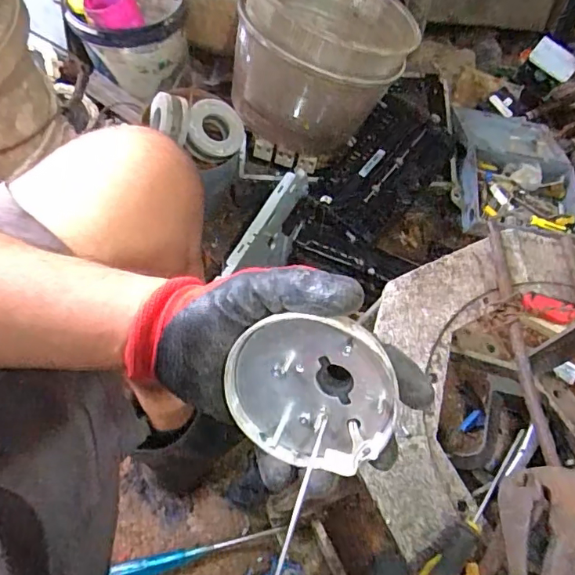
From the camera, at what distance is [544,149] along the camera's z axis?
0.917 meters

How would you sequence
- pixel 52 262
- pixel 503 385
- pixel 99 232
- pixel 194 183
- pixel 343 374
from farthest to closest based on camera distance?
pixel 503 385
pixel 194 183
pixel 99 232
pixel 52 262
pixel 343 374

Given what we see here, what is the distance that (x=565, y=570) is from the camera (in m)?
0.356

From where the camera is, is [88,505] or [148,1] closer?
[88,505]

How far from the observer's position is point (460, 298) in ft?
1.592

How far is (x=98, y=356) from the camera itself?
30.4 cm

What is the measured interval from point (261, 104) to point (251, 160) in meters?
0.183

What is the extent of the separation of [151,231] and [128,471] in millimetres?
502

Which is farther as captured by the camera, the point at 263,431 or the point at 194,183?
the point at 194,183

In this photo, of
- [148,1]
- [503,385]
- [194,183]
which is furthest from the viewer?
[148,1]

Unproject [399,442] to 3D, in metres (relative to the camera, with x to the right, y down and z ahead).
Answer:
(0.094, 0.128, 0.418)

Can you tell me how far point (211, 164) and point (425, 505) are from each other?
23.36 inches

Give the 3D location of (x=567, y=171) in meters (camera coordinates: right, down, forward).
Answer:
(0.527, -0.219, 0.904)

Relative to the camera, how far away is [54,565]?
37.9 cm

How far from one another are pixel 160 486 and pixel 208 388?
20.41 inches

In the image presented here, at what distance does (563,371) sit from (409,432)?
1.742ft

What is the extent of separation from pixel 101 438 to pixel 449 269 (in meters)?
0.350

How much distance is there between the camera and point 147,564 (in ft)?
2.238

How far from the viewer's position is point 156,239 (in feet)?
1.264

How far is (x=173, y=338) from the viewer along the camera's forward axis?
28.5 centimetres

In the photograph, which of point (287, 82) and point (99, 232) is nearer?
point (99, 232)

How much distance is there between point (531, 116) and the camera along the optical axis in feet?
3.562

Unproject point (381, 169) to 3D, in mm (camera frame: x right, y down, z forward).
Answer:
(168, -210, 869)
